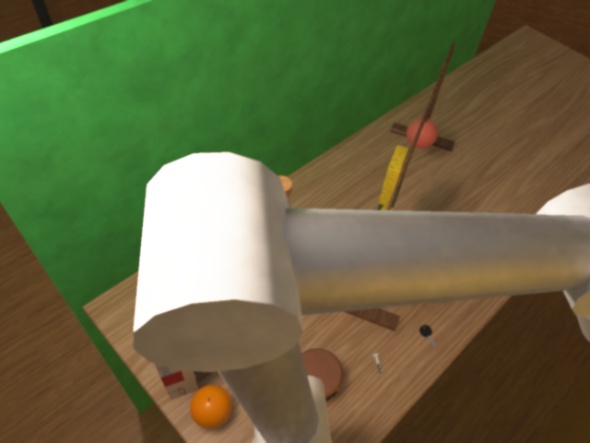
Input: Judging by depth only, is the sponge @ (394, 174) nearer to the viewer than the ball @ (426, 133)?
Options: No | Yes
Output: Yes
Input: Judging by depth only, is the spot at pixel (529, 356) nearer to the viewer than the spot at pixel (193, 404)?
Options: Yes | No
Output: No
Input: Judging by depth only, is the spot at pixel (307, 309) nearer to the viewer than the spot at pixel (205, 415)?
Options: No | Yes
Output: Yes
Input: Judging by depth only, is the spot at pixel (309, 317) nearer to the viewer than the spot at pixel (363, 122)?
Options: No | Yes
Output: Yes
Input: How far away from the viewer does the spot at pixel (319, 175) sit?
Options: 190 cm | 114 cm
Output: 114 cm
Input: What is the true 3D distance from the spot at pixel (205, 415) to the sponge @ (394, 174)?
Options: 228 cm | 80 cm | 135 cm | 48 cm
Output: 48 cm
